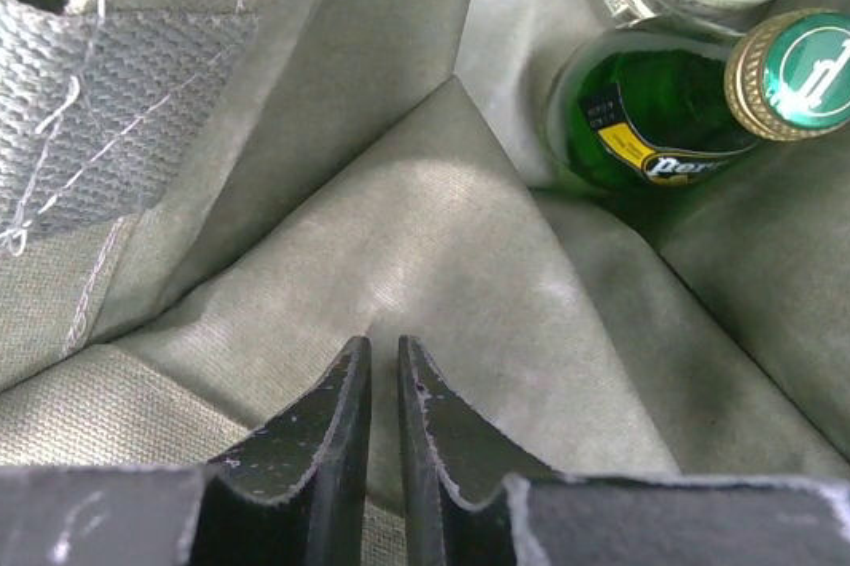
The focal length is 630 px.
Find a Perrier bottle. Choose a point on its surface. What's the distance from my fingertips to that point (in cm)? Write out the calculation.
Where the fingertips would meet: at (382, 351), depth ≈ 14.9 cm
Perrier bottle: at (651, 109), depth ≈ 19.2 cm
Forward = object depth - fingertip depth = 19.2 - 14.9 = 4.3 cm
Right of the fingertips ≈ 8.2 cm
Down from the fingertips ≈ -6.9 cm
Distance = √(forward² + right² + down²) = √(4.3² + 8.2² + (-6.9)²) = 11.5 cm
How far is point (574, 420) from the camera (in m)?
0.152
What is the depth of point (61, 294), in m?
0.099
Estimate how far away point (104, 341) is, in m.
0.122
